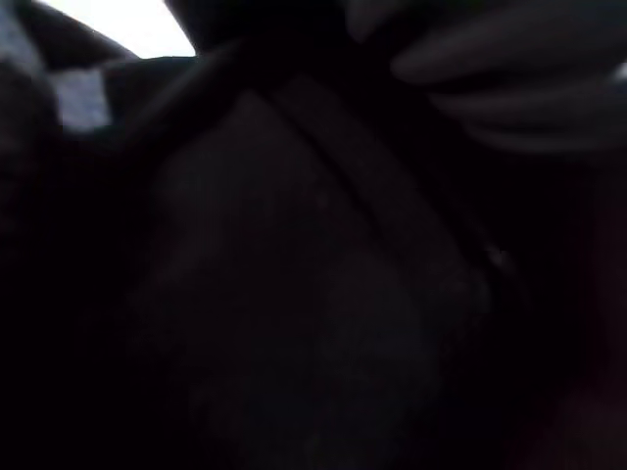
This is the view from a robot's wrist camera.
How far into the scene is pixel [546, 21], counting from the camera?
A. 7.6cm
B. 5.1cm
A. 7.6cm
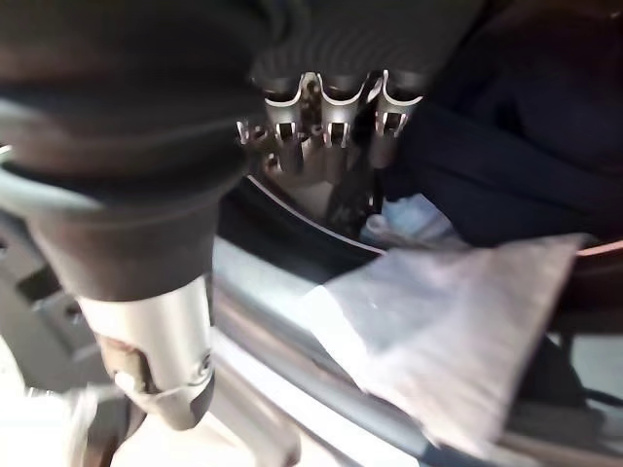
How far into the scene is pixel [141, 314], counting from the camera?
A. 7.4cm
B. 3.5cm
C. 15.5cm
A. 7.4cm
